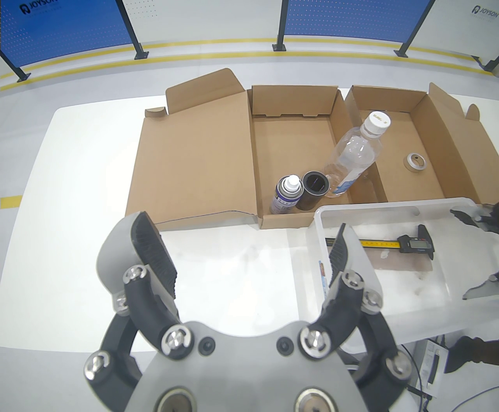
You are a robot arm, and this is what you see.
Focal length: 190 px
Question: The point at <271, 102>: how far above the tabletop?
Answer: Its height is 38 millimeters.

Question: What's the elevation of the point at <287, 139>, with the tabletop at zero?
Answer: Its height is 0 millimeters.

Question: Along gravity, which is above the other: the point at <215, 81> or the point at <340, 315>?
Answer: It's the point at <340, 315>.

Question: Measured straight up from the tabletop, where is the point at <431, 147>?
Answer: It's 17 millimeters up.

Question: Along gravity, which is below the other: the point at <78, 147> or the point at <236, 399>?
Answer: The point at <78, 147> is lower.

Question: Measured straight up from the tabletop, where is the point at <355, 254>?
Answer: It's 263 millimeters up.

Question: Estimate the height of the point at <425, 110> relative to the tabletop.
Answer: Its height is 43 millimeters.

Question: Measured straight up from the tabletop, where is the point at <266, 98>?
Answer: Its height is 47 millimeters.

